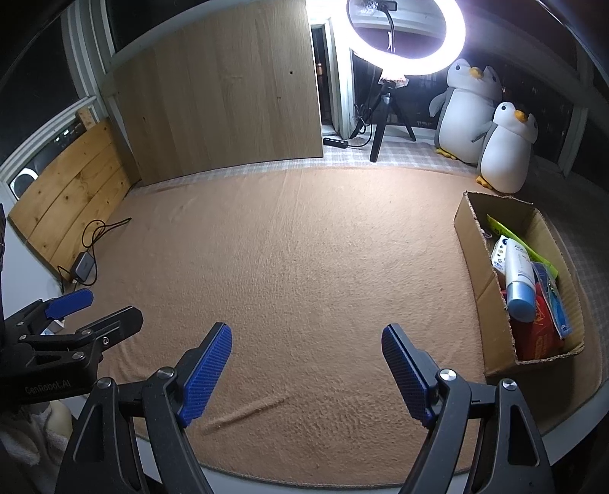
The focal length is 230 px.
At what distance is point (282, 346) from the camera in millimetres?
252

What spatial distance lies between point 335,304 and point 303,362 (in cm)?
7.9

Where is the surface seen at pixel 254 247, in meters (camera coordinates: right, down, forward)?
(-0.078, -0.025, 0.348)

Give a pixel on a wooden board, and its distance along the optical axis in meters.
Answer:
(220, 94), 0.399 meters

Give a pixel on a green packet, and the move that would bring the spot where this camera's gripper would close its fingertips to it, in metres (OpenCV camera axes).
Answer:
(504, 231), offset (0.296, -0.085, 0.127)

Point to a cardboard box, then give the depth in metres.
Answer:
(479, 251), 0.236 metres

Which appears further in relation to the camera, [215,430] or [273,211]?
[273,211]

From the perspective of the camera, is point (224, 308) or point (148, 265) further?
point (148, 265)

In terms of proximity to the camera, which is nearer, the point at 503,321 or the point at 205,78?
the point at 503,321

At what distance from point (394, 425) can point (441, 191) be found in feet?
1.29

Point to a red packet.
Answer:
[540, 333]

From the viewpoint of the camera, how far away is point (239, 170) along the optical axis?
505 millimetres

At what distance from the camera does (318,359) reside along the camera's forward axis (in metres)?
0.24

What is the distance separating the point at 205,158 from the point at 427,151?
1.819ft

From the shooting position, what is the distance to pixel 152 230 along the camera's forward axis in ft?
1.39

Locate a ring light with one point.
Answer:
(403, 34)

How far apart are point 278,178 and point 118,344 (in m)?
0.43

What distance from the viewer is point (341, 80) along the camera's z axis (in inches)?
16.28

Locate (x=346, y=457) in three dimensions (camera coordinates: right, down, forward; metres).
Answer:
(0.039, 0.189, 0.169)

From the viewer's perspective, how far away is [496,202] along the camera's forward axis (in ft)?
0.89

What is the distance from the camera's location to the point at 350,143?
51.9cm

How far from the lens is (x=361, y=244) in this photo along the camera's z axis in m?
0.32

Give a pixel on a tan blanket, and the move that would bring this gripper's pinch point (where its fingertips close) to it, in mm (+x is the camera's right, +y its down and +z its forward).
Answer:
(296, 244), offset (-15, -65, 211)
